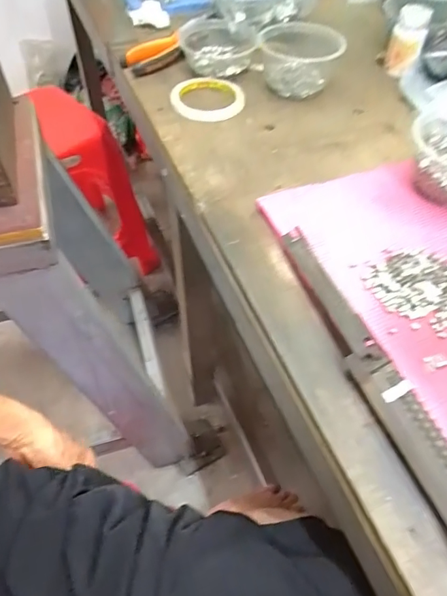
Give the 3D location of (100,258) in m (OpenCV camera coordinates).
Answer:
(-0.284, -0.091, 1.041)

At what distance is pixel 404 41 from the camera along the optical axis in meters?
0.622

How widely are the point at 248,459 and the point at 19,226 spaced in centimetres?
73.2

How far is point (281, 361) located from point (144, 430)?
0.594 metres

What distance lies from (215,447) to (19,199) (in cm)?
69.3

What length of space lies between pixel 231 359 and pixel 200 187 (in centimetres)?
67.2

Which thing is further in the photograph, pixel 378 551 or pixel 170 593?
pixel 170 593

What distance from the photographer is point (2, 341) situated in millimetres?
1221

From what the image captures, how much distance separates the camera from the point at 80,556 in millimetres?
325

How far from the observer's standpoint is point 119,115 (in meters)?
1.564

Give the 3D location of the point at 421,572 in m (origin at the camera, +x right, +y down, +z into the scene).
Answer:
(0.125, 0.173, 0.285)

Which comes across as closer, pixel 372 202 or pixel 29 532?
pixel 29 532

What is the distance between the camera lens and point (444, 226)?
46.4 cm

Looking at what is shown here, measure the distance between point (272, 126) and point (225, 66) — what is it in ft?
0.427

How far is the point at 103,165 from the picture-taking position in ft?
3.709

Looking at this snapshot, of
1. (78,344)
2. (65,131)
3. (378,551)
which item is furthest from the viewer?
(65,131)

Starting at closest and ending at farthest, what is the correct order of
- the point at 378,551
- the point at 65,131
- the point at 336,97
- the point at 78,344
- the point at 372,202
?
the point at 378,551 < the point at 372,202 < the point at 336,97 < the point at 78,344 < the point at 65,131

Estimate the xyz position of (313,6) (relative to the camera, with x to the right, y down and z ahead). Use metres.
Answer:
(0.142, -0.461, 0.715)

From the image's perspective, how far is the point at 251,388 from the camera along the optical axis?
1125 mm

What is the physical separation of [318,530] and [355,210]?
1.078 feet

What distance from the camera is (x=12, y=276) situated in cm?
55.5

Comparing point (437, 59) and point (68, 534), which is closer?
point (68, 534)

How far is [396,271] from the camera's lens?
1.358 ft
